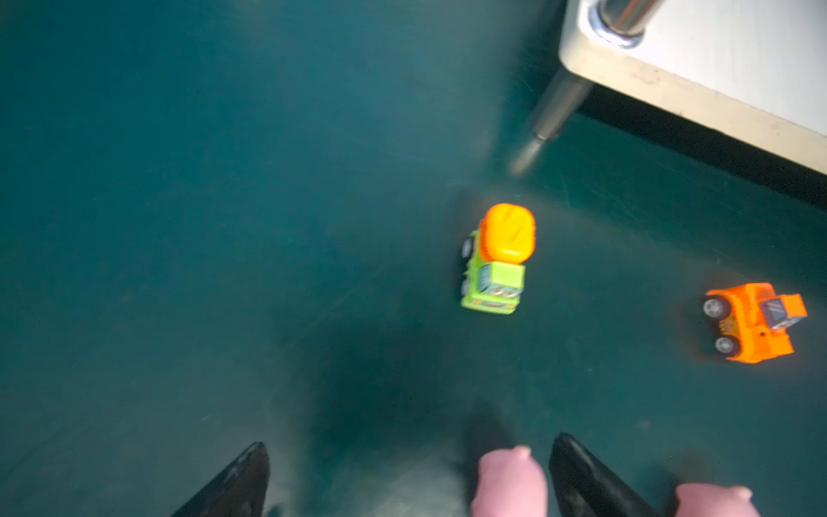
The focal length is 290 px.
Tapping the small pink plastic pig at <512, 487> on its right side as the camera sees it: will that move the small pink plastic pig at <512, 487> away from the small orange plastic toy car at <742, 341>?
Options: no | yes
yes
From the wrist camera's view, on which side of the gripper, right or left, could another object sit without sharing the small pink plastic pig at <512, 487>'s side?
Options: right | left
left
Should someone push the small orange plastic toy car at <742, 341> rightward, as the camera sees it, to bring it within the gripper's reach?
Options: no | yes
no
